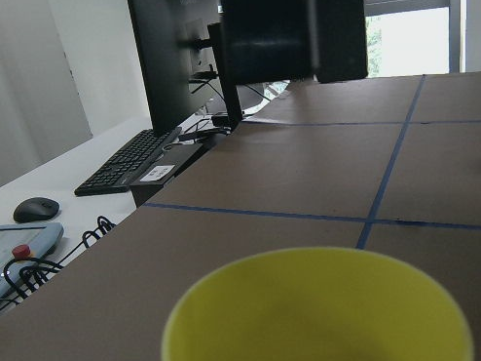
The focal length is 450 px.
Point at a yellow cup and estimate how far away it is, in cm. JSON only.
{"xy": [310, 327], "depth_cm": 13.8}
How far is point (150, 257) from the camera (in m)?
0.636
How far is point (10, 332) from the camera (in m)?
0.531
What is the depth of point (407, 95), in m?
1.130
